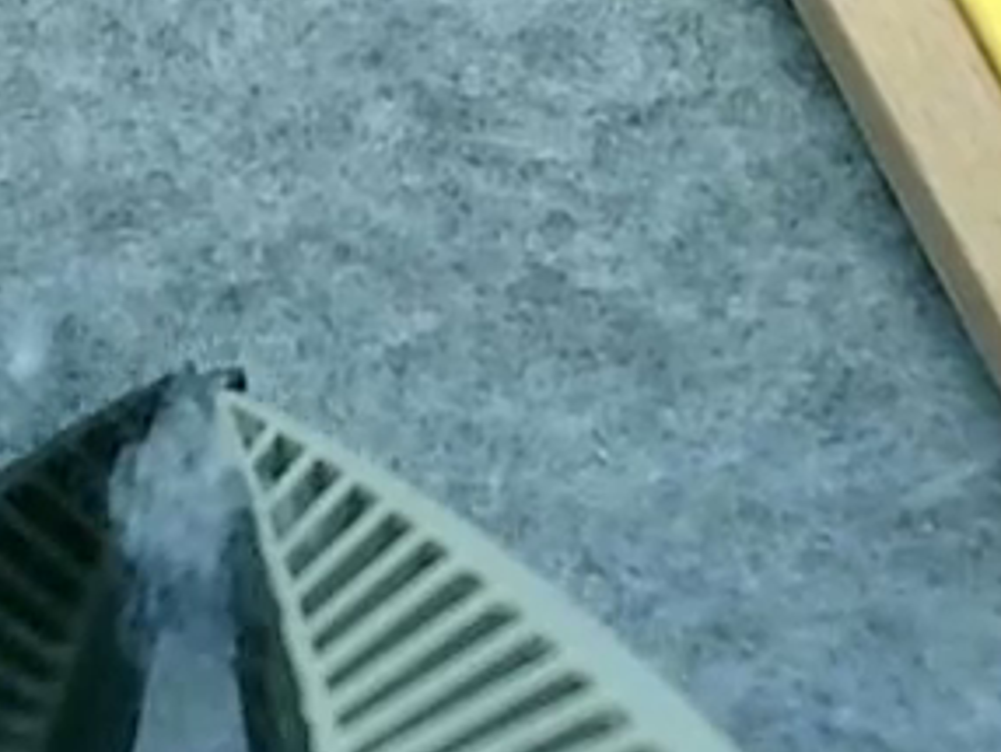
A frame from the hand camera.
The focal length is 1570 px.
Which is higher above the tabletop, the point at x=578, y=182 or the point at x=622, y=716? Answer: The point at x=622, y=716.
